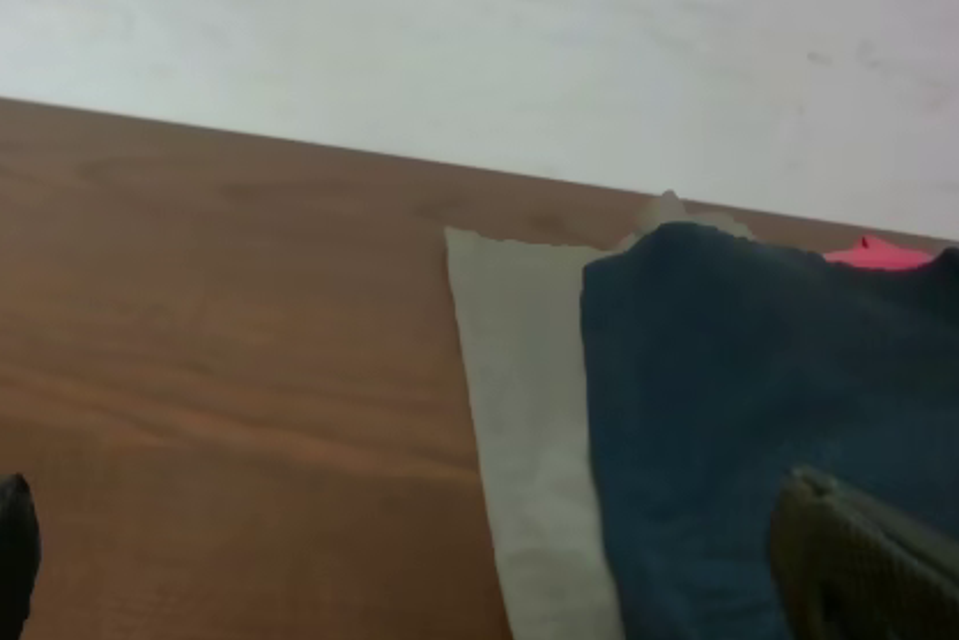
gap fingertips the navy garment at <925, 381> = 37.6 cm
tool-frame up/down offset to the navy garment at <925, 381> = down: 13.5 cm
